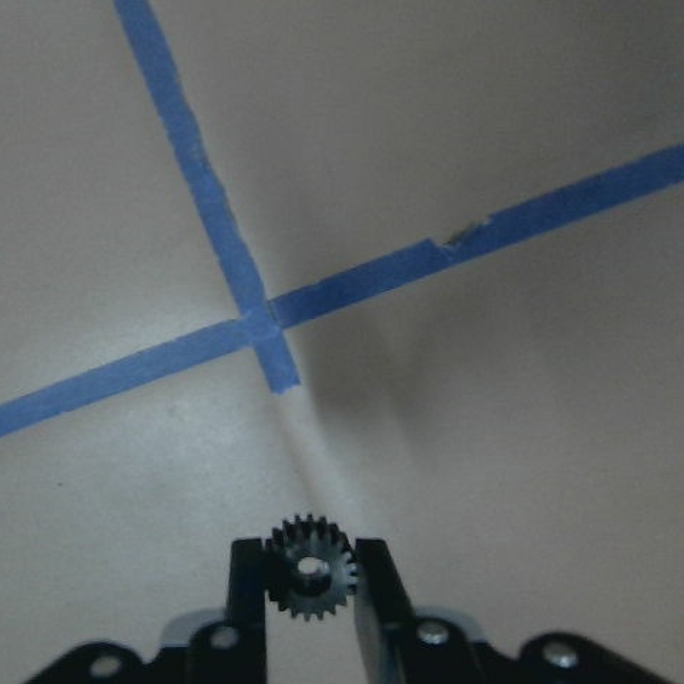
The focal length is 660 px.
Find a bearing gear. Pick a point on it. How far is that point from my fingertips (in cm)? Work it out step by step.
Where the fingertips would meet: pixel (308, 580), depth ≈ 16.0 cm
Bearing gear: pixel (311, 559), depth ≈ 15.8 cm
Forward = object depth − fingertip depth = 15.8 − 16.0 = -0.2 cm
Right of the fingertips ≈ 0.1 cm
Down from the fingertips ≈ -0.6 cm
Distance = √(forward² + right² + down²) = √((-0.2)² + 0.1² + (-0.6)²) = 0.6 cm
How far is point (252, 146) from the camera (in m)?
0.189
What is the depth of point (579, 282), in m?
0.186
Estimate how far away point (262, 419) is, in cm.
20.5
